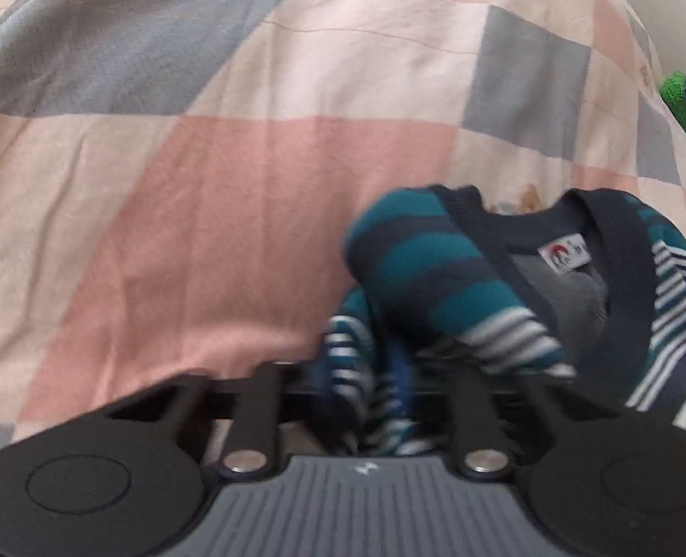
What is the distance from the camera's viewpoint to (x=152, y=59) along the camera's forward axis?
0.123 metres

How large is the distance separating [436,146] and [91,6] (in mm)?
158

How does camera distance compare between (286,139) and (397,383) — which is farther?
(286,139)

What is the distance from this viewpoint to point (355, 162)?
0.480ft

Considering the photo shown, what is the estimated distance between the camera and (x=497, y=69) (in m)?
0.186

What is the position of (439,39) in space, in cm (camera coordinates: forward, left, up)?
(17.5, -4.7, 11.8)

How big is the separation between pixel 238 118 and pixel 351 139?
0.042m

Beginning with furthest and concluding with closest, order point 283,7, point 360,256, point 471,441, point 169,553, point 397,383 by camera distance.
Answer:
point 283,7, point 360,256, point 397,383, point 471,441, point 169,553

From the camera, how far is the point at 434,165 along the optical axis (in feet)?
0.520

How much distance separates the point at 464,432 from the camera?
69 millimetres

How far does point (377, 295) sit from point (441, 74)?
115 mm

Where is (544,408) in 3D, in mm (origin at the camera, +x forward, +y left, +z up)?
(74, -41, -27)

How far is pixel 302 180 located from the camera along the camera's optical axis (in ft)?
0.453

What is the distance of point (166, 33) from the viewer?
0.128 metres

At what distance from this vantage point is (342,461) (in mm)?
64

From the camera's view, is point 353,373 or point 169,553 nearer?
point 169,553

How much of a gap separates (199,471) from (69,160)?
10.9 centimetres

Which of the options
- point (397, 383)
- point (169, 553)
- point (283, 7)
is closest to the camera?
point (169, 553)

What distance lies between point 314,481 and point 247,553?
0.058 ft

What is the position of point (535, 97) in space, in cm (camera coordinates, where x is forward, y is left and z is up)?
(19.8, -10.9, 10.1)

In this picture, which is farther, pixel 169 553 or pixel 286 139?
pixel 286 139

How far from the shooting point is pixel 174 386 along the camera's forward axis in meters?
0.088

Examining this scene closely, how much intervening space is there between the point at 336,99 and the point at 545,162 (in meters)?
0.120
